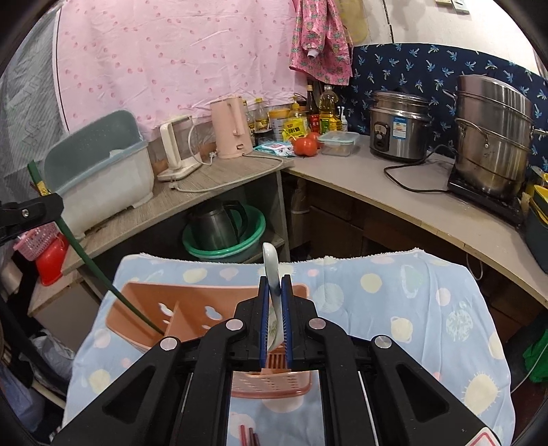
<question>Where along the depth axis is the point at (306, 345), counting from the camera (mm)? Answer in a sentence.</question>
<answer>It's about 66 mm away.</answer>
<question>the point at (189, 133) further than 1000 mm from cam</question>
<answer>nope</answer>
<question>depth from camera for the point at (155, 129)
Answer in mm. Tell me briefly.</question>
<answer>Depth: 657 mm.</answer>
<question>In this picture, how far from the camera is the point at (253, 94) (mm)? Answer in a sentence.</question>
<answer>The point at (253, 94) sits about 875 mm away.</answer>
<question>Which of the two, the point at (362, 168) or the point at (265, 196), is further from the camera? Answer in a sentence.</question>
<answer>The point at (265, 196), it's more distant.</answer>
